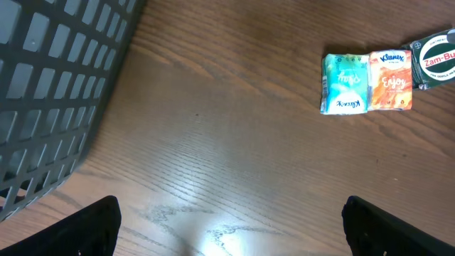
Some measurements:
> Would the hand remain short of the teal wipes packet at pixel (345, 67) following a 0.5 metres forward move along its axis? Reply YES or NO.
NO
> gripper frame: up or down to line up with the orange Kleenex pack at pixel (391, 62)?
It's up in the gripper's frame.
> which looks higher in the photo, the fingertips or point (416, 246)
In the photo, the fingertips appear higher than point (416, 246).
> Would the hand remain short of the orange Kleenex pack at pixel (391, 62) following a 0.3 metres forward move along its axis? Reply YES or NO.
NO
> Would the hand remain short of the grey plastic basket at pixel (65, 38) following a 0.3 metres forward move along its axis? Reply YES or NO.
NO
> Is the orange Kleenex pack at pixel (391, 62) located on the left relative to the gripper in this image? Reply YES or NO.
NO
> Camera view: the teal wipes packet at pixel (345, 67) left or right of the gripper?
Right!
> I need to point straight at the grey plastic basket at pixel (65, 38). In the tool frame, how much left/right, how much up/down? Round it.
It's 13 centimetres to the left and 6 centimetres up.
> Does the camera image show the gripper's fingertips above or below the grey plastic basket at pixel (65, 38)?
In the camera image, the gripper's fingertips are below the grey plastic basket at pixel (65, 38).
